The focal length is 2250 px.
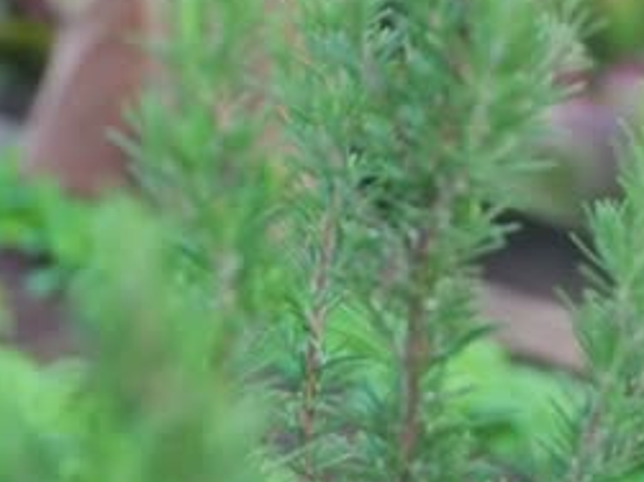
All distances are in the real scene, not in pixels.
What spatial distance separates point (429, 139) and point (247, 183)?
0.61ft

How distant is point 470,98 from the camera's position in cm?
112

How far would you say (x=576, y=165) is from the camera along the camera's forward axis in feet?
16.0

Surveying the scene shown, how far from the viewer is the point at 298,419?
1308 millimetres

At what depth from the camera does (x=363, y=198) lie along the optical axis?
3.94ft

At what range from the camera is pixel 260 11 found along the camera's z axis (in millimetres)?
1428

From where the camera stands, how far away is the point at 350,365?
1284mm

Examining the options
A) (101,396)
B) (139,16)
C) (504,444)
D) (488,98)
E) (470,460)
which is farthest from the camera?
(139,16)

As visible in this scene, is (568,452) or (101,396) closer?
(101,396)

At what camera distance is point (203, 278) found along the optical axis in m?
1.30

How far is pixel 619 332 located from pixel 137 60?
3.89 m

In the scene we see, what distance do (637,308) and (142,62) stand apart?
3.89m

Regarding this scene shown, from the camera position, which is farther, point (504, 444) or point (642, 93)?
point (504, 444)

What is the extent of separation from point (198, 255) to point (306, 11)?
0.15 meters

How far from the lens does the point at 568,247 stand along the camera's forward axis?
513cm

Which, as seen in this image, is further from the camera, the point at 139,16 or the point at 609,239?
the point at 139,16

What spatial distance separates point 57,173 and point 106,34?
0.33 meters

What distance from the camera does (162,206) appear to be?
1341mm

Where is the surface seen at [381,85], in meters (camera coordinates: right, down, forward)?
(0.03, -0.08, 1.17)

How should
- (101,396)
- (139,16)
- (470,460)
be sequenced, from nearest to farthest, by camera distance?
(101,396) → (470,460) → (139,16)

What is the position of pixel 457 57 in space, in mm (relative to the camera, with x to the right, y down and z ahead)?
(68, -91, 1117)

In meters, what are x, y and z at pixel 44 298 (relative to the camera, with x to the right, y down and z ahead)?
(-0.55, 0.12, 4.54)

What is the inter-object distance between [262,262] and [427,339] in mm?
133
